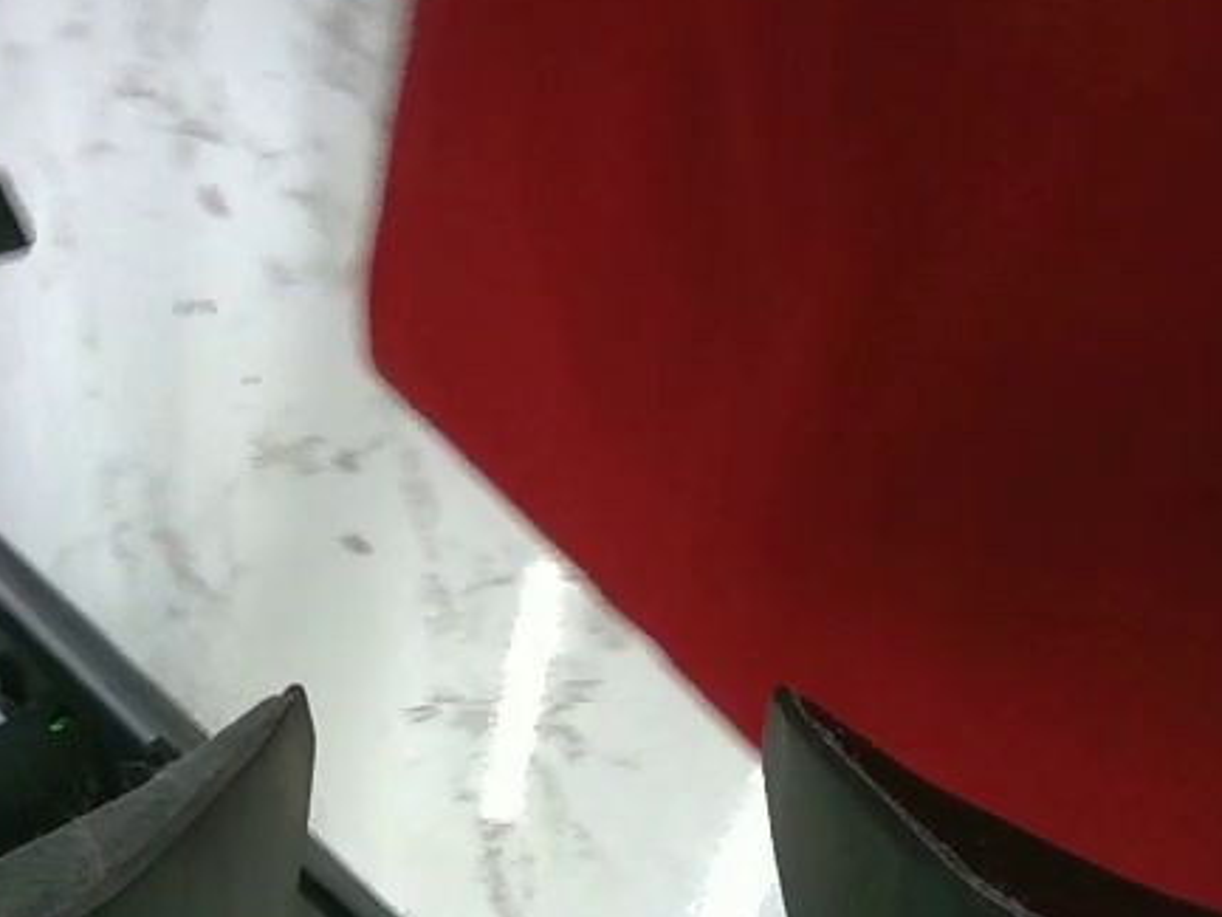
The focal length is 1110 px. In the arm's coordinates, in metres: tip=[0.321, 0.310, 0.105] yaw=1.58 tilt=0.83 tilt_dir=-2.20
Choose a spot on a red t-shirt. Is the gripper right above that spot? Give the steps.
Red t-shirt: pixel (980, 314)
Going straight down, the gripper lands at: (812, 558)
Offset right in the image ~ 0.023 m
Offset up in the image ~ 0.047 m
Image right, in the arm's axes = (cos(yaw), sin(yaw)) = (cos(1.58), sin(1.58)) = (-0.009, 1.000)
Image up, in the arm's axes = (-sin(yaw), cos(yaw)) = (-1.000, -0.009)
Move = offset right * image right + offset up * image up = 0.023 * (-0.009, 1.000) + 0.047 * (-1.000, -0.009) = (-0.047, 0.023) m
Target = tip + move = (0.321, 0.310) + (-0.047, 0.023) = (0.274, 0.333) m
Length of the move = sqrt((-0.047)**2 + 0.023**2) = 0.052 m
Lined up (within 0.02 m)? 0.052 >= 0.02, so no
